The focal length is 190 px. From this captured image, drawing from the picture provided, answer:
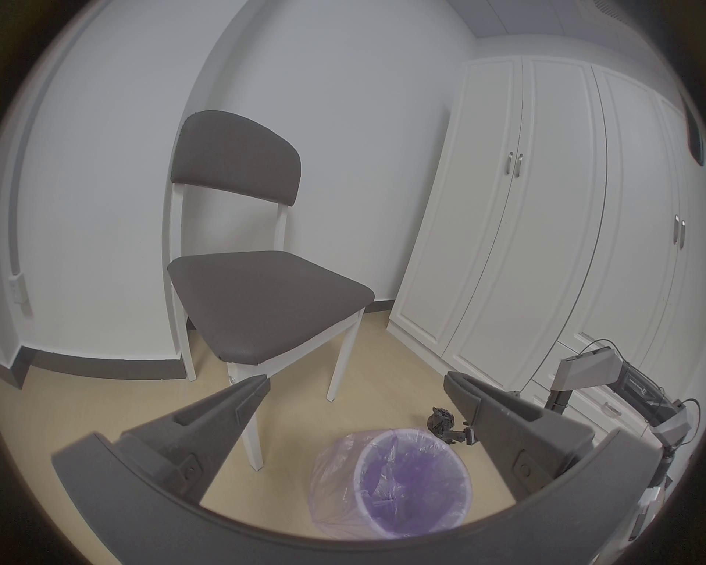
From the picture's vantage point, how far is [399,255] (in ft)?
4.236

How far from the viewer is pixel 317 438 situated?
46.0 cm

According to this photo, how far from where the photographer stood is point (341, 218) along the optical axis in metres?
0.920

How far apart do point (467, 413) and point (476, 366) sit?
0.899 metres

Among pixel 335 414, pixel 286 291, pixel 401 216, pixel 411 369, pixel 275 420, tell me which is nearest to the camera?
pixel 286 291

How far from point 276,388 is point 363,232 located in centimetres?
85.4

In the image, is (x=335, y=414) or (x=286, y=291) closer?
(x=286, y=291)

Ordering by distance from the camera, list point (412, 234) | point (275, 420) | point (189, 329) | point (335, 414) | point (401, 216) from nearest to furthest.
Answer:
point (275, 420)
point (335, 414)
point (189, 329)
point (401, 216)
point (412, 234)

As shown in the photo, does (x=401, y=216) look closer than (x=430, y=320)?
No

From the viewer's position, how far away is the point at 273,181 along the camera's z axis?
0.498 meters

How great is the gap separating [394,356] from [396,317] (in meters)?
0.245

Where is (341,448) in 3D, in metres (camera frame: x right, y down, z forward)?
(-0.022, 0.310, 0.287)

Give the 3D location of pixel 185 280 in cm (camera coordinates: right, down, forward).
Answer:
(-29.7, -0.6, 26.8)

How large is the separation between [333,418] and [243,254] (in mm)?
573

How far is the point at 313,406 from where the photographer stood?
1.853 feet

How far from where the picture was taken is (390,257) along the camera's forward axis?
124.3 centimetres

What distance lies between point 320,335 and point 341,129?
879 mm

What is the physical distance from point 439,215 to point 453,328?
22.17 inches

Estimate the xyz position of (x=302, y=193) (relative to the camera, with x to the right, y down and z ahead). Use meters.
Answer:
(-0.219, -0.389, 0.760)

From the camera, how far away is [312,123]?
63.9cm

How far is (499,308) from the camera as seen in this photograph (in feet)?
2.185

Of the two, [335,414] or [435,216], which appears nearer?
[335,414]

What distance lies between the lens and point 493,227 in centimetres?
67.9
